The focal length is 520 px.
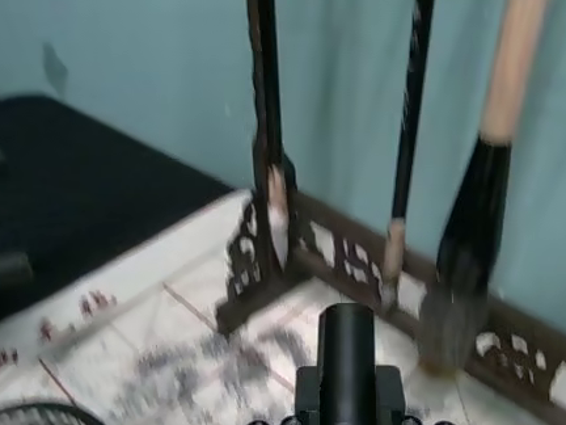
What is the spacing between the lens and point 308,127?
16.55 inches

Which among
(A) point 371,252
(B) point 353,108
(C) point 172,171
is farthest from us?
(C) point 172,171

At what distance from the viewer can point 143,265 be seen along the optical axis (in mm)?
378

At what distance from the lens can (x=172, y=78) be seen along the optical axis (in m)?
0.511

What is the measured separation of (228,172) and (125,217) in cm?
13.3

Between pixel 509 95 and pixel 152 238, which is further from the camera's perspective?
pixel 152 238

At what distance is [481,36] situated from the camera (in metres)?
0.290

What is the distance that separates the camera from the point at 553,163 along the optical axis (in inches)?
11.65

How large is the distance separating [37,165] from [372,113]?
314mm

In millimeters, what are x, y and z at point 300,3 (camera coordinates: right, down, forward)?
(13, -148, 366)

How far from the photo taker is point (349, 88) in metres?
0.373

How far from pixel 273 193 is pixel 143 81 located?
1.010 feet

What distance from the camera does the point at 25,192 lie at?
45.9 centimetres

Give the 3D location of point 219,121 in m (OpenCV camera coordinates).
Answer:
(-0.059, -0.086, 0.496)

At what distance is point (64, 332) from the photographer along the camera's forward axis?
0.337m

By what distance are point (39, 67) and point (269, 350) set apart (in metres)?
0.558

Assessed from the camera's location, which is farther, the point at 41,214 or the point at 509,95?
the point at 41,214

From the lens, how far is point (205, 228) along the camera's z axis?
0.400 m

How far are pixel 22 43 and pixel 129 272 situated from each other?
1.547 feet

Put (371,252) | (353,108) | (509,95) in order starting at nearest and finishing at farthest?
(509,95)
(371,252)
(353,108)

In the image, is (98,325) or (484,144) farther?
(98,325)

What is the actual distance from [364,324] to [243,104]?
32.9cm

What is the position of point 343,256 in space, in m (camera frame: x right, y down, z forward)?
(0.036, 0.026, 0.304)
